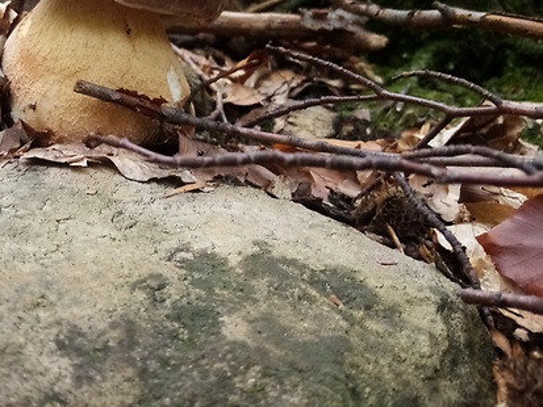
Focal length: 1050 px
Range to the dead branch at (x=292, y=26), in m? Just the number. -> 0.617
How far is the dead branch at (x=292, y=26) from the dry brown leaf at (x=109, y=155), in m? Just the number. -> 0.230
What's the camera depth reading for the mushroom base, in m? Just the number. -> 0.460
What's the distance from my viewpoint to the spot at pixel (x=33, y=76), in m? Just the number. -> 0.467
